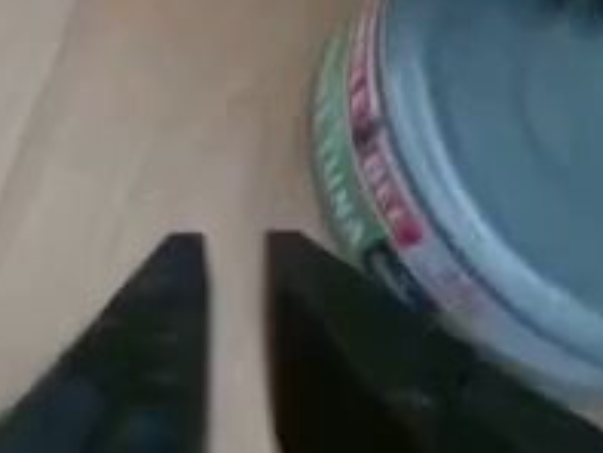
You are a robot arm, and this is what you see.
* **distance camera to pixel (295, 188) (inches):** 6.8
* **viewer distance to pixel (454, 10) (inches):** 6.2
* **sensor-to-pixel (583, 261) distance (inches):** 6.0
